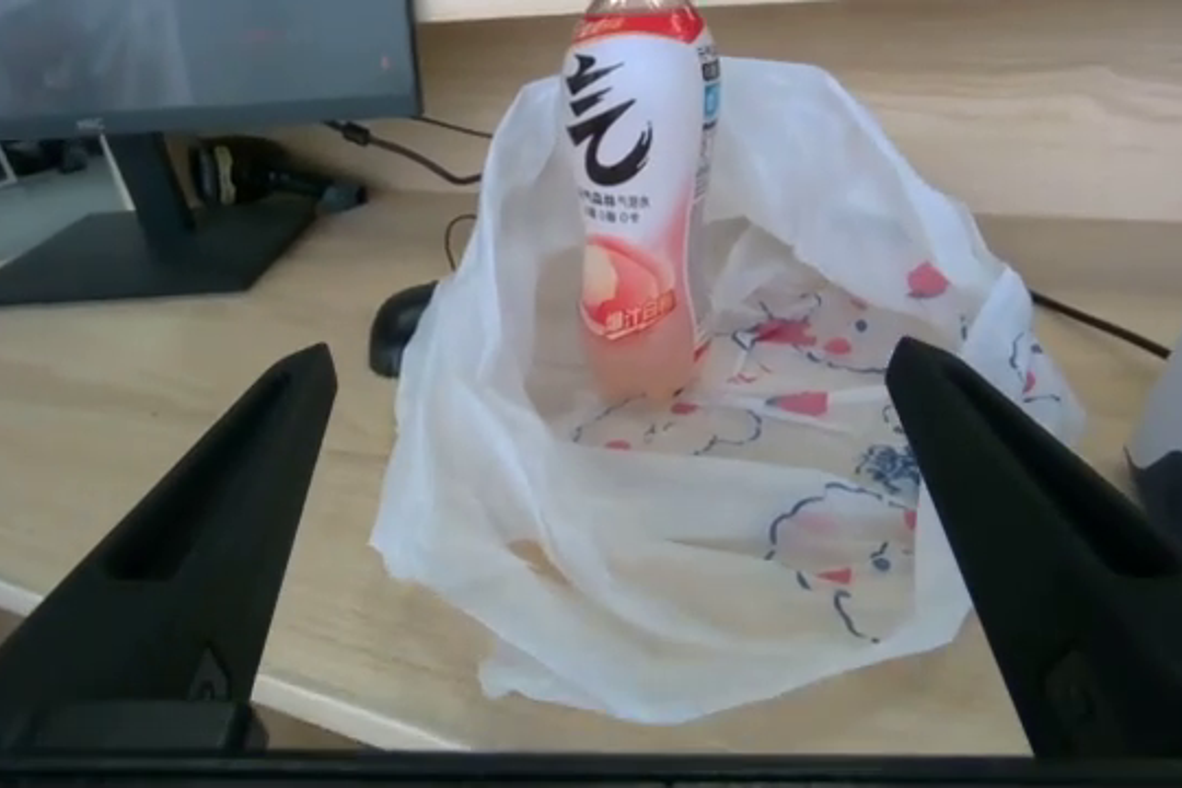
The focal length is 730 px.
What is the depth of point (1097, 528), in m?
0.08
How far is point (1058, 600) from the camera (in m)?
0.08
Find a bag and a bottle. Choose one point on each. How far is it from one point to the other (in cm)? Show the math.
Bag: pixel (690, 550), depth ≈ 27.4 cm
Bottle: pixel (642, 84), depth ≈ 29.7 cm
Gap across the image ≈ 18.7 cm
Depth gap = 29.7 − 27.4 = 2.3 cm
Straight-line distance = √(gap across the image² + depth gap²) = √(18.7² + 2.3²) = 18.8 cm
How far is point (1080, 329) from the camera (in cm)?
41.8
